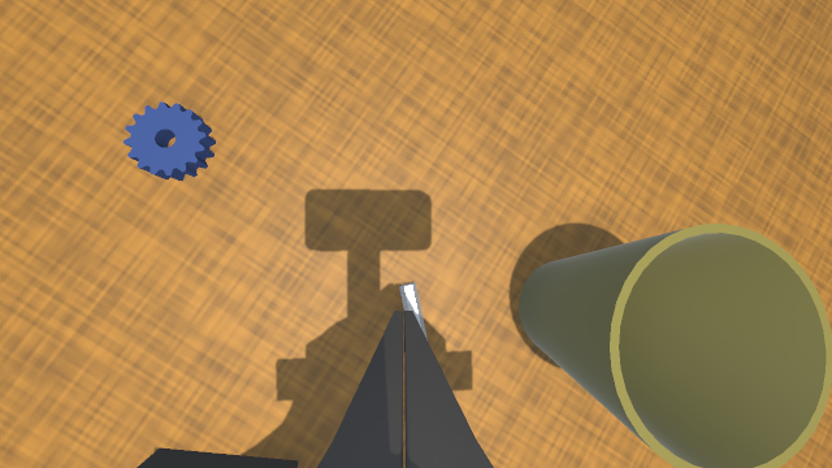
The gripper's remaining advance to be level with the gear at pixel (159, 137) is seventy-two millimetres.
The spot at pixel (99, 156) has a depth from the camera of one hundred seventy millimetres.
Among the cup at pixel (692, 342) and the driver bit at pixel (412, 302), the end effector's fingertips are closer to the driver bit.
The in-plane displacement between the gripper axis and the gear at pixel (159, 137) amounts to one hundred twenty-three millimetres to the left and sixty-seven millimetres up.
